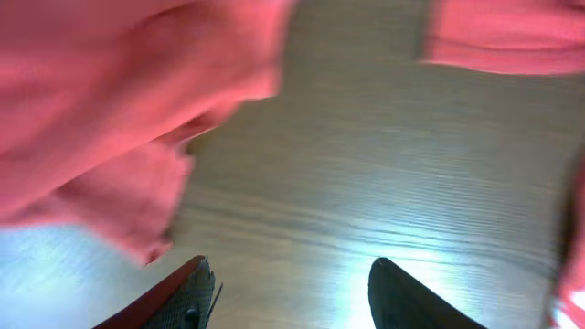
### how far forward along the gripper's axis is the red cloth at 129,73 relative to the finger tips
Around 12.6 cm to go.

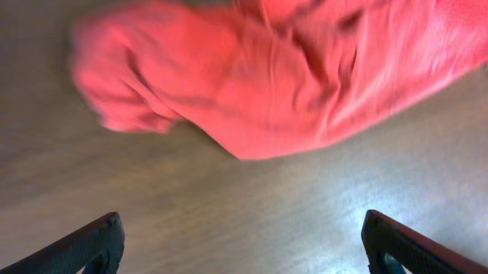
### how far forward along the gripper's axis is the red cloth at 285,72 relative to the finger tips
Around 21.5 cm to go.

